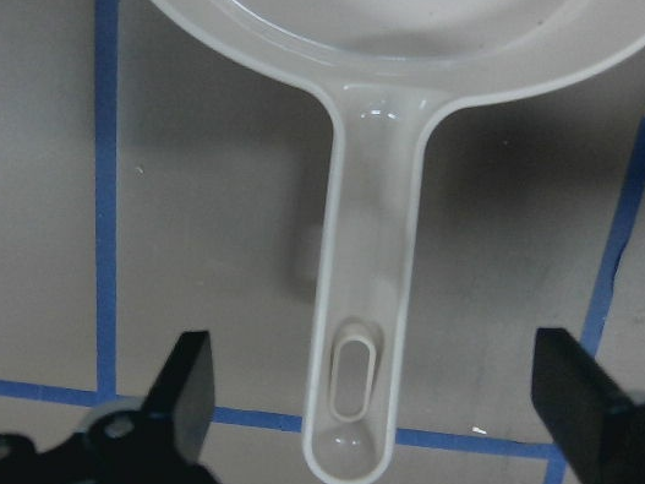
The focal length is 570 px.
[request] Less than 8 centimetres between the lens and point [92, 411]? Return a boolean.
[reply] False
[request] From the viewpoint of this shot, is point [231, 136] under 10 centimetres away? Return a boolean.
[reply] False
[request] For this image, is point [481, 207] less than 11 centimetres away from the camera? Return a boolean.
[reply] False
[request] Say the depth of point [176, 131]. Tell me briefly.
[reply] Depth: 26.1 centimetres.
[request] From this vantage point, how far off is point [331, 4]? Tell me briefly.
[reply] It's 23.7 centimetres away.
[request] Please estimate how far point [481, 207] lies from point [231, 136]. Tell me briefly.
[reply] My estimate is 12.1 centimetres.
